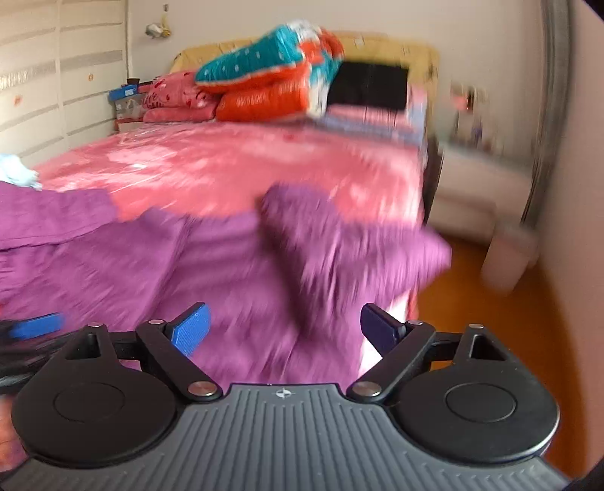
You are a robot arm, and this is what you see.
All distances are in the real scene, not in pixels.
distance from point column 422, row 107 to point column 255, row 357 is roughly 1271 millimetres
A string stretched from point column 249, row 138 to point column 300, row 316 would measure 939 millimetres.
Of point column 300, row 316 and point column 249, row 138, the one nearer the lens is point column 300, row 316.
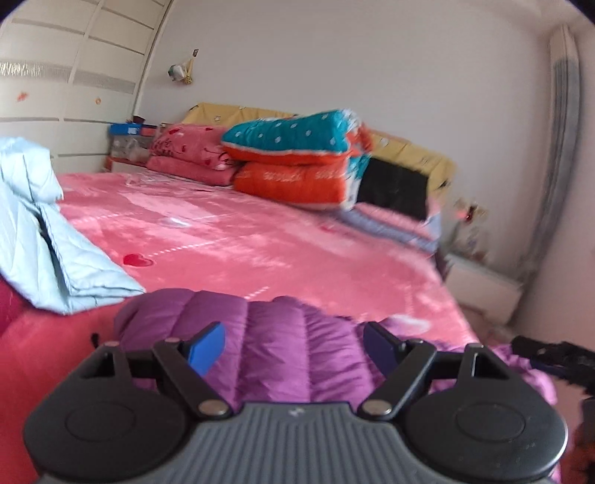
distance from point column 91, row 122 to point column 259, row 167 is roughly 1685 millimetres
A string stretched from point column 324, row 194 to point column 298, row 200 would measure 124 millimetres.
Of point column 341, row 104 and point column 259, row 167, the one nearer the lens is point column 259, row 167.
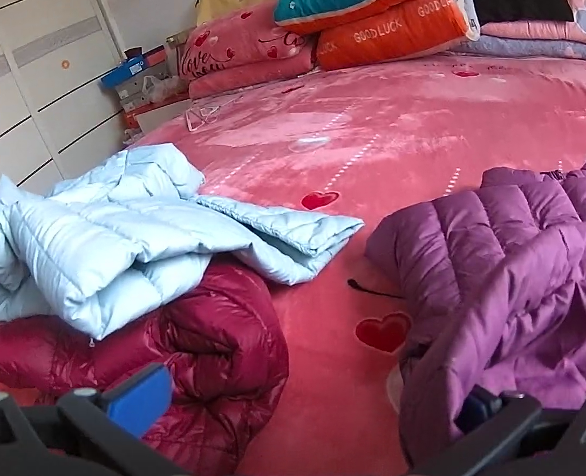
distance from point column 267, row 293 to point column 108, row 17 is roughly 2667 millimetres
A string stretched from point column 477, row 49 to point column 33, row 181 would measure 2165 millimetres.
Of point column 477, row 49 and point column 108, row 17, the one nearer the lens is point column 477, row 49.
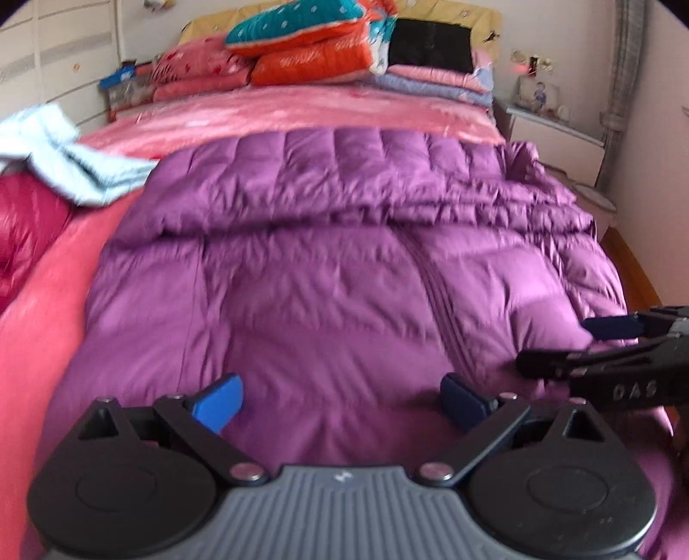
distance from point column 544, row 287 to point column 613, row 284 is roughly 113 millimetres
A string stretched from point column 243, row 110 to point column 164, row 86 would measure 1009 millimetres.
Of point column 544, row 287 and point column 562, row 260, the one nearer the lens is point column 544, row 287.
